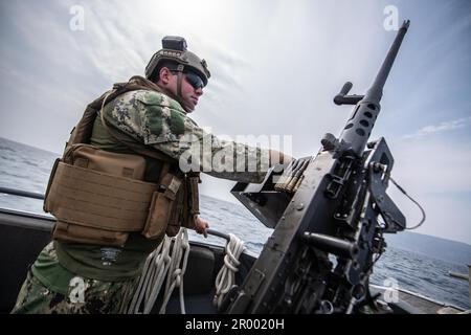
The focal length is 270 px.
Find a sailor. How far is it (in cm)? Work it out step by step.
Pixel: (129, 185)
Endpoints: (49, 311), (206, 64)
Size in the image = sqrt((206 - 49)^2 + (311 - 64)^2) = 293 px
True size ≈ 115.0 cm
Depth = focal length * true size / size in the image = 270 * 115.0 / 293 = 106.0 cm
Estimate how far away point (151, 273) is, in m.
1.60
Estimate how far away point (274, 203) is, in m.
1.22
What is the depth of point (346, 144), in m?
1.10
